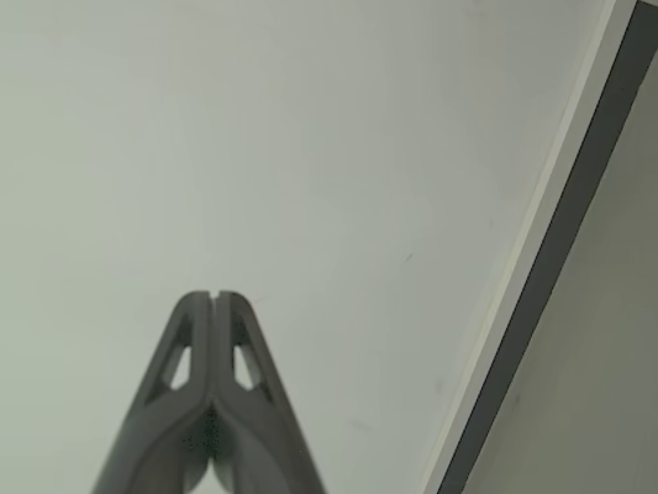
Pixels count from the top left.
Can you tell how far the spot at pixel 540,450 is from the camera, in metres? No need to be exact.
0.82 m
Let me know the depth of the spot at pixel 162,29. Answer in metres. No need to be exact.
0.56 m
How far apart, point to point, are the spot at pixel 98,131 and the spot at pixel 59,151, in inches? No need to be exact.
2 in
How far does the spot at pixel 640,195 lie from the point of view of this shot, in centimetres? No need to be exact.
70 cm
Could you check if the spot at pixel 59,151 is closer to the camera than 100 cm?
yes
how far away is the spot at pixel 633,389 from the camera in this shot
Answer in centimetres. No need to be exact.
69 cm
